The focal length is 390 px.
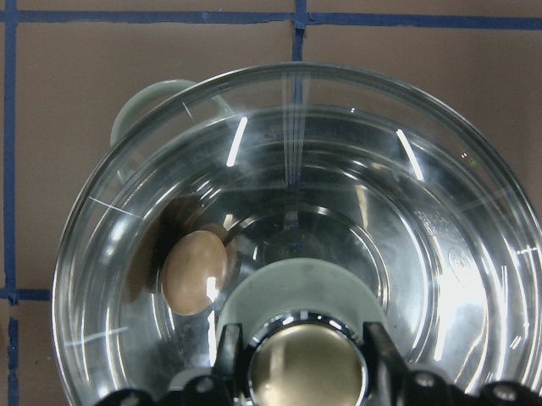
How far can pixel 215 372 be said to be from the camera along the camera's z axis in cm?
11.7

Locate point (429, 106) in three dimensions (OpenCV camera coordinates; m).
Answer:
(0.074, -0.045, 0.188)

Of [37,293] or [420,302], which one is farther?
[37,293]

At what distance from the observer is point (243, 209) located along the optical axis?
0.27 m

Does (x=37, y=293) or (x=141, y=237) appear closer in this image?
(x=141, y=237)

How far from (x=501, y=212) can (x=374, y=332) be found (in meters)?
0.10

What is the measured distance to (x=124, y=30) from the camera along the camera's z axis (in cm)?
32.5

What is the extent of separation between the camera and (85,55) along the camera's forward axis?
327mm

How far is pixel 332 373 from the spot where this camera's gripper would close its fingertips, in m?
0.03

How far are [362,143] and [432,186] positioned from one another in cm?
4.4

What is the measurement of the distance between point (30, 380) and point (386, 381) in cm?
35.1

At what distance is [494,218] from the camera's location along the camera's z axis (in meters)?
0.20

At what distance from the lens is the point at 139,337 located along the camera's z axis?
22.6 centimetres

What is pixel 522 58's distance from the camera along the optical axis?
1.038ft

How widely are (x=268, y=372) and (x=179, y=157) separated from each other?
123mm

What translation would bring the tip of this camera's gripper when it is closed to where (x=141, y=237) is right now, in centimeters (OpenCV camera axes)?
(-8.5, -4.0, 5.6)

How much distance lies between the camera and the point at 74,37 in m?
0.33

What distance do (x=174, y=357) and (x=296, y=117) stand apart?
169 mm

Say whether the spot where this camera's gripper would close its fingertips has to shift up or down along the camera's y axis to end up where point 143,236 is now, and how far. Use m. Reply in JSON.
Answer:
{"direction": "up", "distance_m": 0.040}

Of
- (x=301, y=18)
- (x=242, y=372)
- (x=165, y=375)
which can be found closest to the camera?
(x=242, y=372)

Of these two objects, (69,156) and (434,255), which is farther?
(69,156)

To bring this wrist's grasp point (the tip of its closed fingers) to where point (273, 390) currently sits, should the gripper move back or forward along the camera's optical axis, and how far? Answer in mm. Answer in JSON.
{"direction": "back", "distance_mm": 29}

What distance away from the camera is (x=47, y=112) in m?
0.33

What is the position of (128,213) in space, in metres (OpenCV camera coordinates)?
(-0.078, 0.007, 0.206)

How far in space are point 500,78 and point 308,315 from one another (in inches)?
11.23

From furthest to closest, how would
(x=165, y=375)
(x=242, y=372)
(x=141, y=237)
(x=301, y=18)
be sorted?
(x=301, y=18) → (x=165, y=375) → (x=141, y=237) → (x=242, y=372)

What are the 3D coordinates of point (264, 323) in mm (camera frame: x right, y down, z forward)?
(-4, 44, 140)
